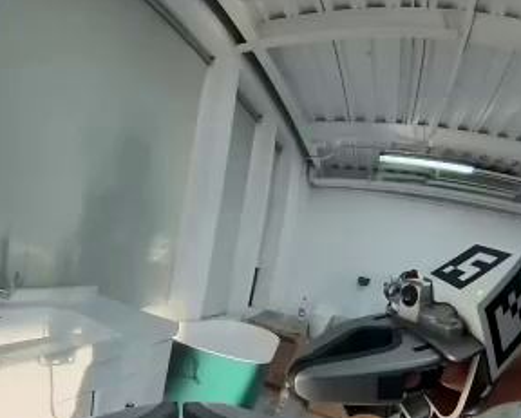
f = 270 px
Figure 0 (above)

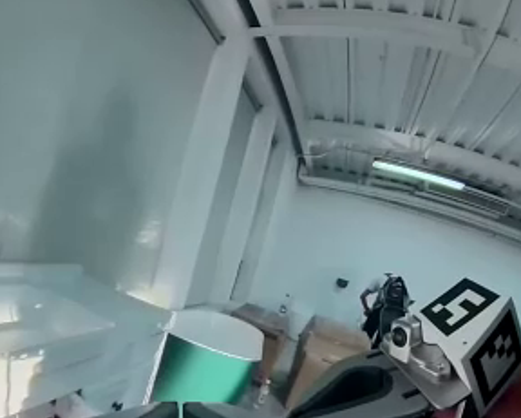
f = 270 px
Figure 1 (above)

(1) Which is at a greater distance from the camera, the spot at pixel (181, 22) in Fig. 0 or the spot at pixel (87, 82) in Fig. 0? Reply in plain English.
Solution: Of the spot at pixel (181, 22) in Fig. 0 and the spot at pixel (87, 82) in Fig. 0, the one farther from the camera is the spot at pixel (181, 22) in Fig. 0.
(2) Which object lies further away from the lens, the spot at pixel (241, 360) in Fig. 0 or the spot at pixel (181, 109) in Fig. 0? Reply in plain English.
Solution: Of the spot at pixel (241, 360) in Fig. 0 and the spot at pixel (181, 109) in Fig. 0, the more remote from the camera is the spot at pixel (181, 109) in Fig. 0.
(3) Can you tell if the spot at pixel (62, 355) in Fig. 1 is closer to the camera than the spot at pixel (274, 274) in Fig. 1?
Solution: Yes.
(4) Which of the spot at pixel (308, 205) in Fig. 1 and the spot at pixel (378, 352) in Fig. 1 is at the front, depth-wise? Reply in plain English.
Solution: Comparing the spot at pixel (308, 205) in Fig. 1 and the spot at pixel (378, 352) in Fig. 1, the smaller distance from the camera belongs to the spot at pixel (378, 352) in Fig. 1.
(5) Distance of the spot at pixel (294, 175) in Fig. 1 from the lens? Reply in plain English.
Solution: The camera sees the spot at pixel (294, 175) in Fig. 1 at a depth of 4.34 metres.
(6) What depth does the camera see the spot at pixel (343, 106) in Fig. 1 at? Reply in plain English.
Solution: The spot at pixel (343, 106) in Fig. 1 appears at a camera distance of 3.19 metres.
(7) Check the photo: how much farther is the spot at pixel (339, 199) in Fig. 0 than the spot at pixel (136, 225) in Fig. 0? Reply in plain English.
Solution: Seen from the camera, the spot at pixel (339, 199) in Fig. 0 lies further off than the spot at pixel (136, 225) in Fig. 0 by about 3.28 metres.
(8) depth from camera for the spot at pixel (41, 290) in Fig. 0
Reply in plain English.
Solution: The range from the camera to the spot at pixel (41, 290) in Fig. 0 is 0.73 metres.
